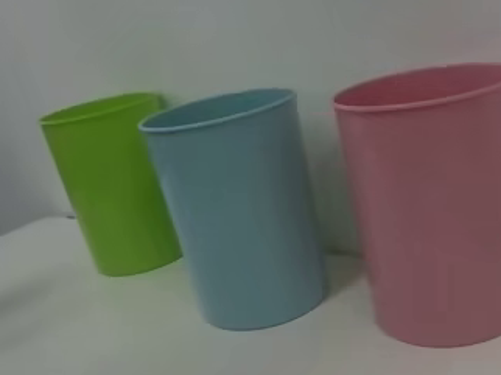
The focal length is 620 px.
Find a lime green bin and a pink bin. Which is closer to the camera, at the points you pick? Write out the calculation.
Lime green bin: pixel (108, 179), depth ≈ 75.1 cm
Pink bin: pixel (436, 209), depth ≈ 46.7 cm
Comparison: 46.7 < 75.1
Closer to the camera: pink bin
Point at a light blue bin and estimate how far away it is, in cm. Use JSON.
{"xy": [241, 209], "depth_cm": 56.4}
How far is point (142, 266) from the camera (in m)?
0.816
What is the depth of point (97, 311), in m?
0.740
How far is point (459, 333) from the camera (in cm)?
52.8
